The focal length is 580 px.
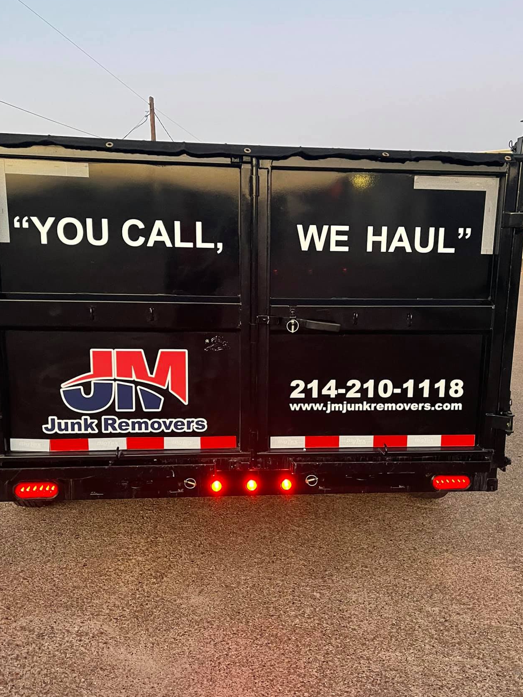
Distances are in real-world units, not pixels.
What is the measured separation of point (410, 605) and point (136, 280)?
2.54 metres

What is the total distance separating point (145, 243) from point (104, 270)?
0.93 feet

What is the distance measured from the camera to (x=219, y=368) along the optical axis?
3.54m

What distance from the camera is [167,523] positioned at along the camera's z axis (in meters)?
4.48

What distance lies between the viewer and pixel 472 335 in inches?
142

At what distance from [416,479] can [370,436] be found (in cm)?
43

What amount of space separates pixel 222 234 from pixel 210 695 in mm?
2413

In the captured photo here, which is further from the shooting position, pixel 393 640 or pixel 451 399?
pixel 451 399

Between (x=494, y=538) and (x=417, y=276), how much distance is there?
7.36ft

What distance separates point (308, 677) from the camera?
2.79 metres

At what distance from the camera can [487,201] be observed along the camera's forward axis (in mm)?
3460

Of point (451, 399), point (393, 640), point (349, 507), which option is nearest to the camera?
point (393, 640)

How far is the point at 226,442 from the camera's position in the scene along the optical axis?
3.62 m

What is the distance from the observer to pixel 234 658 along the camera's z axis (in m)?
2.93

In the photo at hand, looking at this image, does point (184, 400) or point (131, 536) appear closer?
point (184, 400)

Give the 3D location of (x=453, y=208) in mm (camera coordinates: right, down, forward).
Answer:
(1155, -841, 3463)

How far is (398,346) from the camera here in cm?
357

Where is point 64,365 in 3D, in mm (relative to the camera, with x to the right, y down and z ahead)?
(-1170, 102, 3472)

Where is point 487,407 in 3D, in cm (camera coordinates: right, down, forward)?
(146, 38, 367)

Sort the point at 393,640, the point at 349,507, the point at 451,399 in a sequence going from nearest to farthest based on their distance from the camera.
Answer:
the point at 393,640 → the point at 451,399 → the point at 349,507

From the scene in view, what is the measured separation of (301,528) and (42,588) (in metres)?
1.86

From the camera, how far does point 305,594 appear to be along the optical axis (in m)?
3.52
